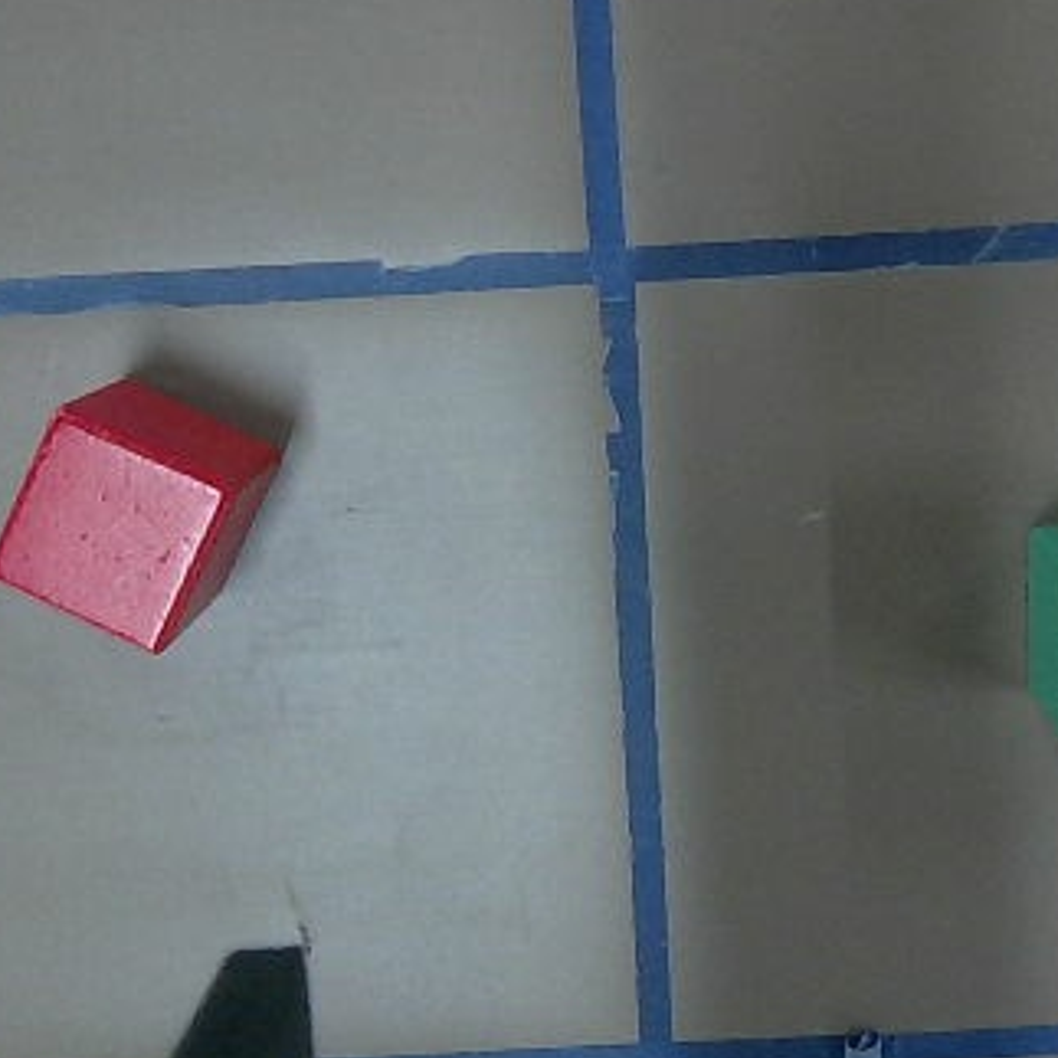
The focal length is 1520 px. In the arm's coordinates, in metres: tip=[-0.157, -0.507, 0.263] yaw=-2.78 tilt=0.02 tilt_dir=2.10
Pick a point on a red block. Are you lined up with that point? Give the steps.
Red block: pixel (145, 489)
Spot straight below the gripper: (692, 506)
Error right in the picture ≈ -0.136 m
Error up in the picture ≈ 0.015 m
Picture right, in the arm's axes = (cos(yaw), sin(yaw)) = (cos(-2.78), sin(-2.78)) = (-0.935, -0.354)
Picture up, in the arm's axes = (-sin(yaw), cos(yaw)) = (0.354, -0.935)
Move = error right × picture right + error up × picture up = -0.136 × (-0.935, -0.354) + 0.015 × (0.354, -0.935) = (0.132, 0.034) m
Target = tip + move = (-0.157, -0.507) + (0.132, 0.034) = (-0.025, -0.473) m
Distance to move = √(0.132² + 0.034²) = 0.136 m
Lined up (within 0.02 m)? 0.136 ≥ 0.02, so no
